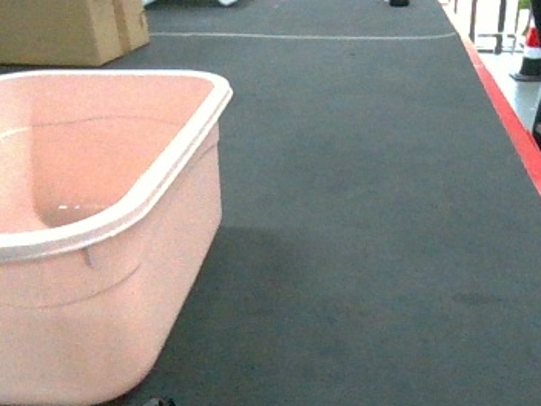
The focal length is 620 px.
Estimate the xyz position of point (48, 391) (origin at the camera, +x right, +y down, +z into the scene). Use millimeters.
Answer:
(-135, 117, 394)

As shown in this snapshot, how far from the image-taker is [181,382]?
432mm

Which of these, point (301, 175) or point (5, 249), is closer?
point (5, 249)

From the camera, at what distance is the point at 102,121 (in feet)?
2.04

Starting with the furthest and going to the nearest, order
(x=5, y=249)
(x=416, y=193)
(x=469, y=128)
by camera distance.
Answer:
(x=469, y=128) > (x=416, y=193) > (x=5, y=249)

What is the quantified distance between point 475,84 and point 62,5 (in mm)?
791

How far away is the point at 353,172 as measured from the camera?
2.557ft

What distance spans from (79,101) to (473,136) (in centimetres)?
53.1

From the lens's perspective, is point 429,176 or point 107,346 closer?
point 107,346

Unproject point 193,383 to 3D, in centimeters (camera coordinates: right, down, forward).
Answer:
(-5.3, 12.5, 42.9)

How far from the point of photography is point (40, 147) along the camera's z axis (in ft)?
2.09

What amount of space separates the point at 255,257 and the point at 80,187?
19.0cm

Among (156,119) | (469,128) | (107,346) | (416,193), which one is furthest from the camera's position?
(469,128)

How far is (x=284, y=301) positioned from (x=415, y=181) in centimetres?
30.3

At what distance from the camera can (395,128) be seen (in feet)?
3.03

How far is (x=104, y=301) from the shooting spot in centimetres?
36.6

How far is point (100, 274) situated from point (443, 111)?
75.1 cm

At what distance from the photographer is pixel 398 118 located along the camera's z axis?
3.173 ft

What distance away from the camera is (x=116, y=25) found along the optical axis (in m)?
1.39

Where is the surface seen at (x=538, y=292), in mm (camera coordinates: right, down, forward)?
(229, 75, 497)

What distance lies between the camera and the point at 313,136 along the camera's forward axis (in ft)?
2.96

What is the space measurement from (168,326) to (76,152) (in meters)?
0.25
